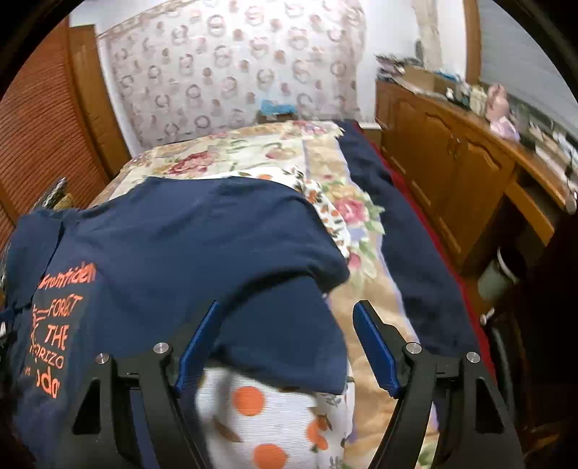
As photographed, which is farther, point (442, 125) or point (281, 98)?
point (281, 98)

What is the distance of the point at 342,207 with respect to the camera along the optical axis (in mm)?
600

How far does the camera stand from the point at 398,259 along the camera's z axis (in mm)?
475

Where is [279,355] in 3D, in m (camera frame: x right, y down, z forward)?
(-0.005, 0.065, 0.121)

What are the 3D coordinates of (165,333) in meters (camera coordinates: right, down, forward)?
(-0.084, 0.060, 0.126)

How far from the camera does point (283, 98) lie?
151.9 centimetres

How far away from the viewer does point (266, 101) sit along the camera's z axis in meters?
1.538

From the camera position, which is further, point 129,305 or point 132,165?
point 132,165

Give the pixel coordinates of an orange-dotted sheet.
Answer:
(259, 403)

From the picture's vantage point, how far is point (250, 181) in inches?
8.71

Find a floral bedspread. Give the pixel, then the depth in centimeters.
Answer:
[253, 150], 91.1 centimeters

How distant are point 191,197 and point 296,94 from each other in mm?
1732

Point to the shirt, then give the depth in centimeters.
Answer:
[202,253], 17.0 centimeters

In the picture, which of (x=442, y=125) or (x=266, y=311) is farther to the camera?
(x=442, y=125)

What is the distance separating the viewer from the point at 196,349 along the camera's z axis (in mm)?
73

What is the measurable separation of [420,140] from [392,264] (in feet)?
3.607

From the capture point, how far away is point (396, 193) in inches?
24.72

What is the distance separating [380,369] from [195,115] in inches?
81.38

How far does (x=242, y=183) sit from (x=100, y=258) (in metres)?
0.181

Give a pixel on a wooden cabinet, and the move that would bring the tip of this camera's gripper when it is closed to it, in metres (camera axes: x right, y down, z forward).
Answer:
(451, 173), offset (0.835, -0.408, 0.753)

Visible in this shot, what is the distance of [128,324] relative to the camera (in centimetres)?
12.7
